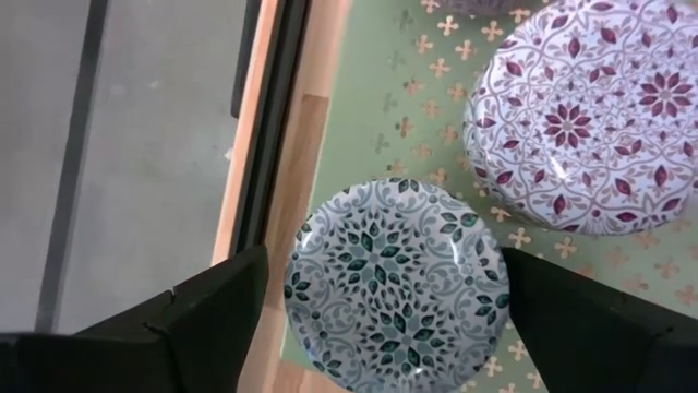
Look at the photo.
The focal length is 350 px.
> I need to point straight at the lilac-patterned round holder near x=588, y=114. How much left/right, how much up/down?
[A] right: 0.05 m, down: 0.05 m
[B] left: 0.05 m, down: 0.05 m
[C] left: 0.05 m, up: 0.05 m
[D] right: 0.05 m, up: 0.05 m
D
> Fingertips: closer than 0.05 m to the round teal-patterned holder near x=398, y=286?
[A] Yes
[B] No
A
